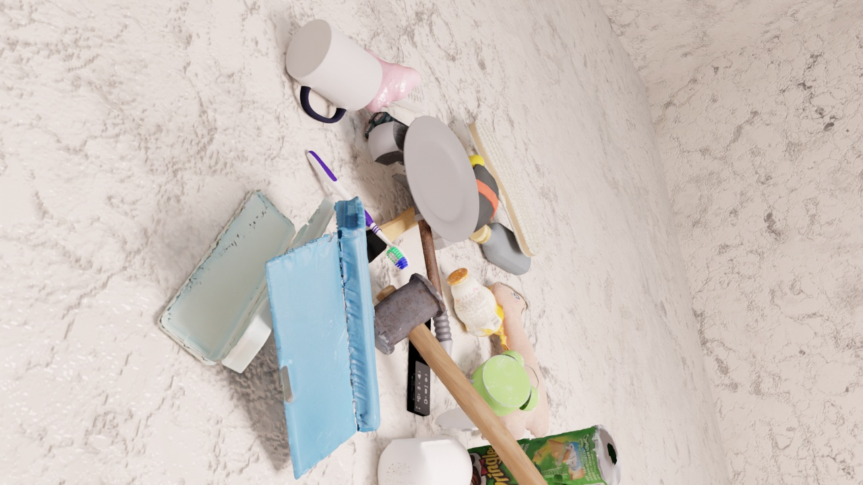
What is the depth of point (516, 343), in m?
0.95
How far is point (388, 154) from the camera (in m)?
0.80
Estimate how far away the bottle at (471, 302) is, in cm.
93.8
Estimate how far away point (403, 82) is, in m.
0.96
